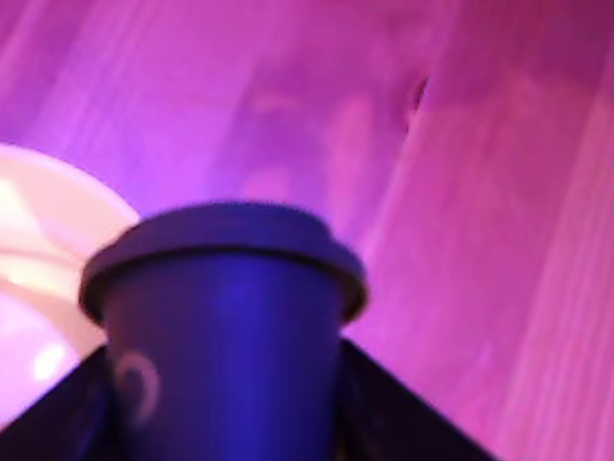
The spot at (407, 42) — depth in cm? Return JSON. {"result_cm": 28.4}
Please report the distance between the lens and the spot at (363, 379). I need it in cm. Return JSON. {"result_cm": 11.9}
Find which of the spot at (337, 90) and the spot at (435, 453) lies farther from the camera. Return JSON. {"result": "spot at (337, 90)"}
What depth does the camera see the spot at (383, 287) at in cm? Return JSON. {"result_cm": 26.7}
depth of the spot at (396, 38)
I need it in cm. Return JSON. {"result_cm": 28.3}
